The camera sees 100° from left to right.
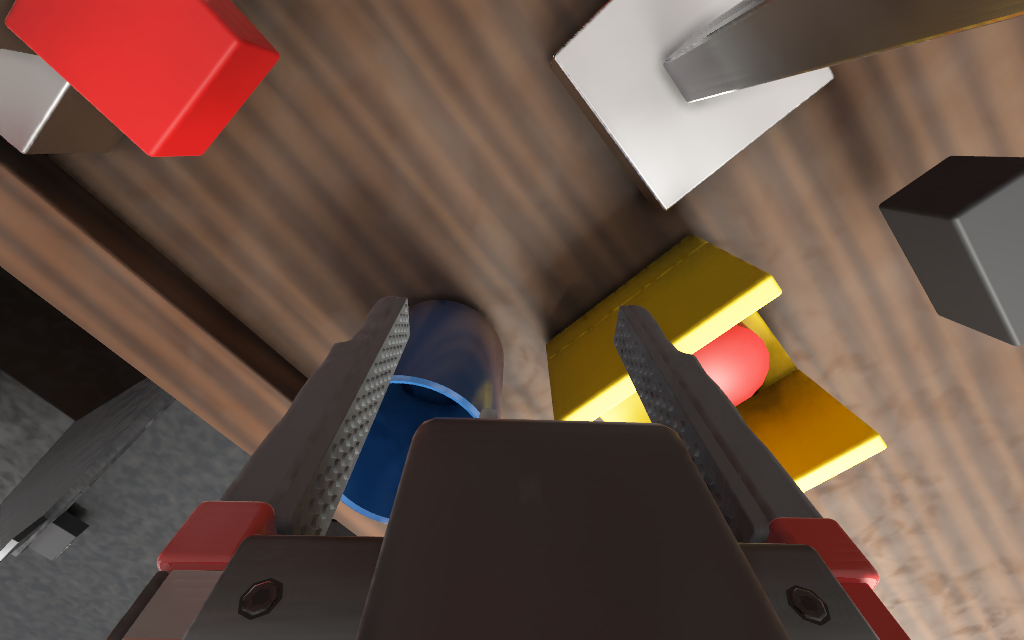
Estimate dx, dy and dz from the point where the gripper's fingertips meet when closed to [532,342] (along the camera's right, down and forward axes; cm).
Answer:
(1.4, 1.6, 13.4)

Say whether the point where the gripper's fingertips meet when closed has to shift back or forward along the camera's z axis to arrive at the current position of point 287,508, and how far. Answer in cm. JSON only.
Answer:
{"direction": "back", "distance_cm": 9.3}

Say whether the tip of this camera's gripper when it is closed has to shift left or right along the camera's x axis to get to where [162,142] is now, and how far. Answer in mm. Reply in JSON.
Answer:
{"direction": "left", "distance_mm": 135}

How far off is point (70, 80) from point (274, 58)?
7.0cm

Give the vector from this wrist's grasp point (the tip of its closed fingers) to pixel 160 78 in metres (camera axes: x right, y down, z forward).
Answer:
(-0.129, -0.088, -0.012)

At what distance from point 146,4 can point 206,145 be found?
0.053m

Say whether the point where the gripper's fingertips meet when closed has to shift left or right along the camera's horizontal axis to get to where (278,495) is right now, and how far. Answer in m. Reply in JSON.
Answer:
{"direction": "left", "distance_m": 0.042}

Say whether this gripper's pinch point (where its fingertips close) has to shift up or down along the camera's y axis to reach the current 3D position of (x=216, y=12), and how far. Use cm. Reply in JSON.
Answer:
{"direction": "up", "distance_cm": 10.8}

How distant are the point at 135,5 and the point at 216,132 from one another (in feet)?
0.155

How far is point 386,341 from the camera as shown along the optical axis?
134mm

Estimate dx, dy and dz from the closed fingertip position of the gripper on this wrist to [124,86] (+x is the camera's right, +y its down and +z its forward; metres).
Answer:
(-0.143, -0.086, -0.011)

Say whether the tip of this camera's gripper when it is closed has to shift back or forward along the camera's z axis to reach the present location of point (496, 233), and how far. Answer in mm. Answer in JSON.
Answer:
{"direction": "forward", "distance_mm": 106}

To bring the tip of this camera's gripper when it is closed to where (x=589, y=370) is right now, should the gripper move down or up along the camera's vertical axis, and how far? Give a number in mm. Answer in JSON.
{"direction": "down", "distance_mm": 27}

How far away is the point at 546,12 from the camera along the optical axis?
0.230 meters

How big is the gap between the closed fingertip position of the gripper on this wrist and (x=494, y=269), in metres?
0.120

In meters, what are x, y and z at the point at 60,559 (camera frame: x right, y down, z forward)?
(-1.754, 0.930, 1.668)

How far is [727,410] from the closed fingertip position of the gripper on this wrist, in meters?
0.085

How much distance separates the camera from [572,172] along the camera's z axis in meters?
0.260

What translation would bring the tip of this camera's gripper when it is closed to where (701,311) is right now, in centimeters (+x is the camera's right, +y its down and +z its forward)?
(8.7, -0.4, 3.0)

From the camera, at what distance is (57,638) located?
1852 millimetres
